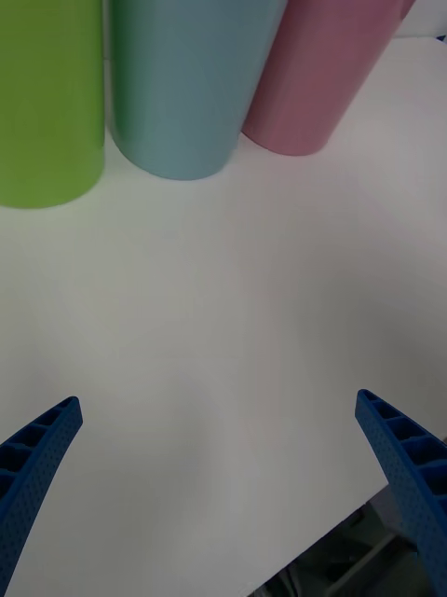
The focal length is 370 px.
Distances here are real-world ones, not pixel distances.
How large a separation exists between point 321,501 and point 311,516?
15mm

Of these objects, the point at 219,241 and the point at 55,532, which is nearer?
the point at 55,532

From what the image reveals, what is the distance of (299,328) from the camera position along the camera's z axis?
368 mm

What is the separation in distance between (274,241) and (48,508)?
1.052 ft

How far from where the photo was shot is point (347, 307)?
39.5 cm

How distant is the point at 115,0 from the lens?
11.19 inches

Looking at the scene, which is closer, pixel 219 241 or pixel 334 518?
pixel 334 518

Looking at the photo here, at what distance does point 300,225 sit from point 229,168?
11.2 centimetres

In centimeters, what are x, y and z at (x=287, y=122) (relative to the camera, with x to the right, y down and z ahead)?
(7.9, -21.6, 44.3)

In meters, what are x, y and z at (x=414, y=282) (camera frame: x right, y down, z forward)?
(0.231, -0.022, 0.437)

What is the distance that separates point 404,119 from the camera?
23.80 inches

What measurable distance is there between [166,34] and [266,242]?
0.700 ft

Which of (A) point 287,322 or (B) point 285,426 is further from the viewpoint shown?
(A) point 287,322

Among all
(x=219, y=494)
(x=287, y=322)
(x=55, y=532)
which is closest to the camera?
(x=55, y=532)

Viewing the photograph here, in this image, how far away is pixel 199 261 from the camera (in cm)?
37.5

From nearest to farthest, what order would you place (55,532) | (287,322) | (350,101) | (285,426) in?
(55,532)
(285,426)
(287,322)
(350,101)

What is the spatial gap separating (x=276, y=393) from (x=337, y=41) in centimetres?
34.4

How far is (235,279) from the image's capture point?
0.38 m

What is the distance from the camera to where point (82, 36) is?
0.821ft

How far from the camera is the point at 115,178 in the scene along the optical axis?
0.40m

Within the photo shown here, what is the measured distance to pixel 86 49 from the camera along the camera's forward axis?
0.855ft

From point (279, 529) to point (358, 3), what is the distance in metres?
0.45

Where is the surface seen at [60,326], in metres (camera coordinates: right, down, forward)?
(-0.136, 0.022, 0.307)
